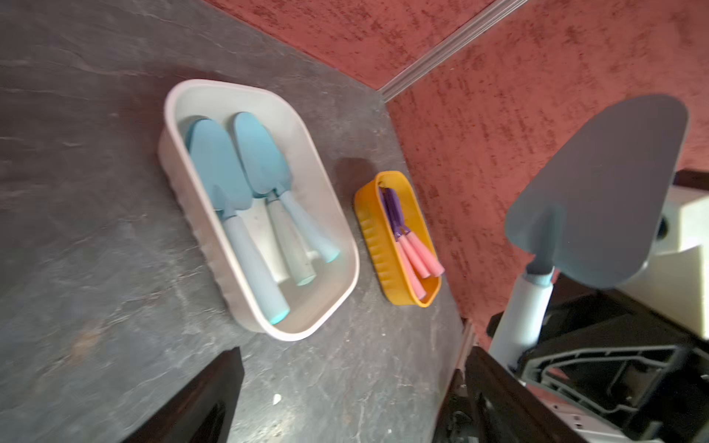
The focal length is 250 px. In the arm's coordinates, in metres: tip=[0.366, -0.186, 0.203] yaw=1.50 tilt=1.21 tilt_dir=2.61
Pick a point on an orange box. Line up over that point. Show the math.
Orange box: pixel (372, 230)
Where the gripper would land: (174, 367)
Gap right in the image ≈ 0.242 m
Gap up in the image ≈ 0.203 m
Image right, in the arm's axes = (cos(yaw), sin(yaw)) = (cos(1.50), sin(1.50)) = (0.071, 0.997)
Image up, in the arm's axes = (-sin(yaw), cos(yaw)) = (-0.997, 0.071)
Move = gap right * image right + gap up * image up = 0.242 * (0.071, 0.997) + 0.203 * (-0.997, 0.071) = (-0.185, 0.256) m
New position = tip + move = (0.366, -0.186) + (-0.185, 0.256) = (0.181, 0.070) m
Distance to move = sqrt((-0.185)^2 + 0.256^2) = 0.316 m
Lined up before the move (within 0.02 m)? 0.316 >= 0.02, so no
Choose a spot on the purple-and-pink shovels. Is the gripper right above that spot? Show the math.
Purple-and-pink shovels: pixel (406, 245)
Where the gripper would land: (174, 367)
Gap right in the image ≈ 0.361 m
Gap up in the image ≈ 0.214 m
Image right, in the arm's axes = (cos(yaw), sin(yaw)) = (cos(1.50), sin(1.50)) = (0.071, 0.997)
Image up, in the arm's axes = (-sin(yaw), cos(yaw)) = (-0.997, 0.071)
Move = gap right * image right + gap up * image up = 0.361 * (0.071, 0.997) + 0.214 * (-0.997, 0.071) = (-0.188, 0.375) m
New position = tip + move = (0.366, -0.186) + (-0.188, 0.375) = (0.178, 0.189) m
Distance to move = sqrt((-0.188)^2 + 0.375^2) = 0.419 m
Lined up (within 0.02 m)? 0.419 >= 0.02, so no
